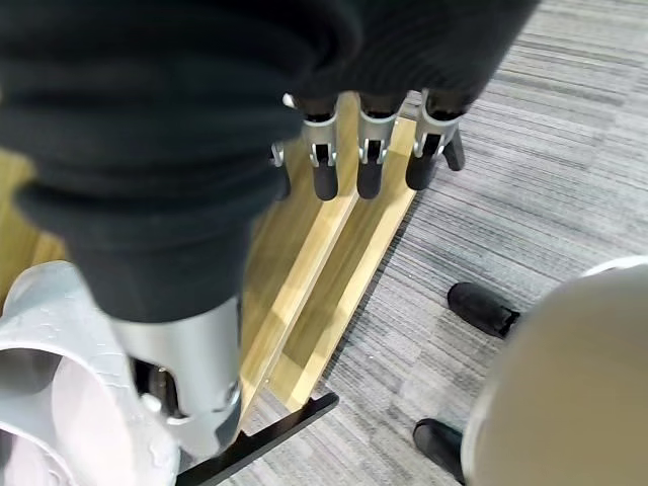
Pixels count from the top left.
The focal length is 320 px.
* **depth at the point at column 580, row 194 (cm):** 49.1
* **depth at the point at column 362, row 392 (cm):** 60.1
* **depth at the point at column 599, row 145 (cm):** 48.7
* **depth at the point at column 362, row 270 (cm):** 53.1
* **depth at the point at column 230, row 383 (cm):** 7.5
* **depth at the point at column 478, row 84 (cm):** 7.3
